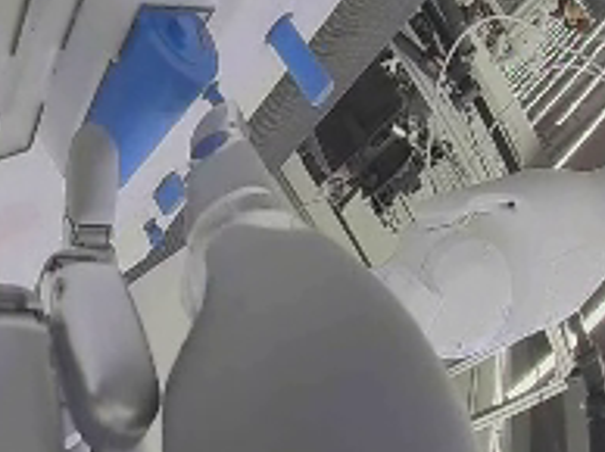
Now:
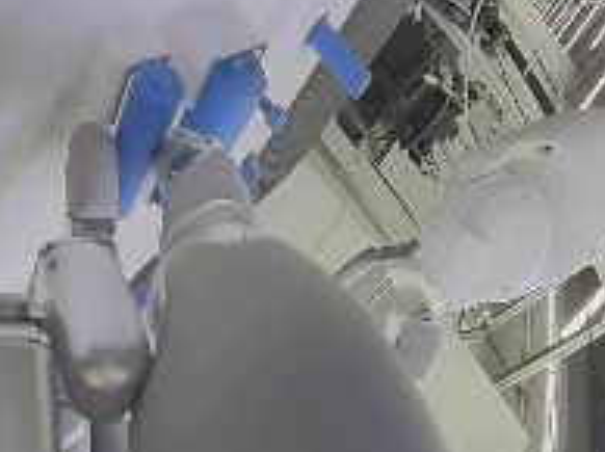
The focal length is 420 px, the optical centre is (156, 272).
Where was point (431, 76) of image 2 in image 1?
[399, 128]
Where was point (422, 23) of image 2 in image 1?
[394, 77]
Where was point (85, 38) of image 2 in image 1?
out of view
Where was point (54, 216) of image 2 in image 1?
out of view
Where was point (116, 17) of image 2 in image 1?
out of view
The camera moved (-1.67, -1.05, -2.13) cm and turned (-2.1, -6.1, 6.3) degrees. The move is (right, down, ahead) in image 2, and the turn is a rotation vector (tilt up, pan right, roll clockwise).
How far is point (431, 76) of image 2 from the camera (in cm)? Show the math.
Same point in image 1: (399, 128)
Lens distortion: too large to triangulate
Depth ≈ 146.0 cm
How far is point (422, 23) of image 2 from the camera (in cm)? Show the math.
Same point in image 1: (394, 77)
Lens distortion: too large to triangulate
Depth ≈ 142.5 cm
